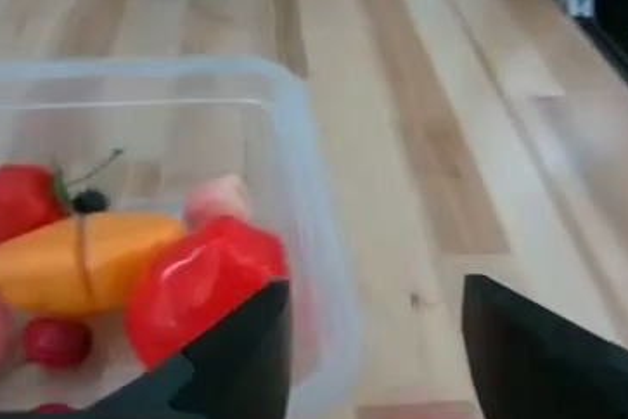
Q1. If the tupperware is towed to the left on screen, is it being pulled toward the strawberry at (18,206)?
A1. yes

Q2. Sweeping across the picture rightward, which of the red cherry at (57,336) or the tupperware gets touched first?
A2. the red cherry

Q3. Which would a lidar pulse from the camera bounce back from sooner: the tupperware or the red cherry at (57,336)?
A3. the red cherry

Q4. Would turning the camera left swing it toward or away from the strawberry at (18,206)?
A4. toward

Q5. Suppose you skip the strawberry at (18,206) except when it is nearer the camera than the tupperware. Do you skip the strawberry at (18,206)?
A5. no

Q6. Sorting the image centre and the red cherry at (57,336) by x ascending, which comes first, the object or the centre?
A6. the object

